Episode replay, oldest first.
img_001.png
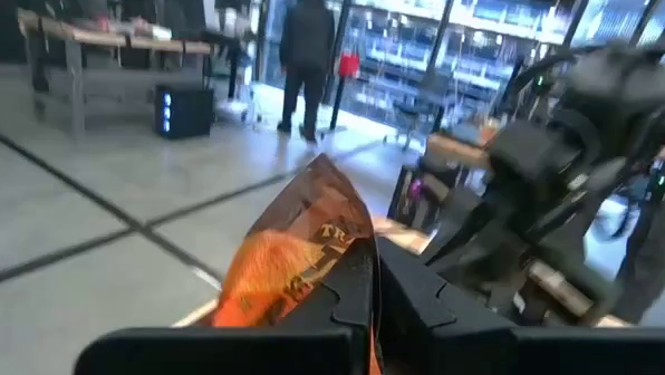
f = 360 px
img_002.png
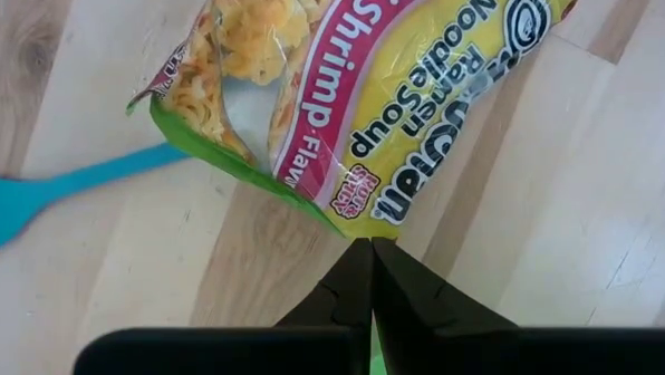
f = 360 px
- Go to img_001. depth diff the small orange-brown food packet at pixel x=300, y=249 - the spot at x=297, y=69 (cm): -397
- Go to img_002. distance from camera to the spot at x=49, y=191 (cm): 16
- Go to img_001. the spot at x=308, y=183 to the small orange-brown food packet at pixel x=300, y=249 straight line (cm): 2
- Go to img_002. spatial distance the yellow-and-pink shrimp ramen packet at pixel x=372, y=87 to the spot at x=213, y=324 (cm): 13
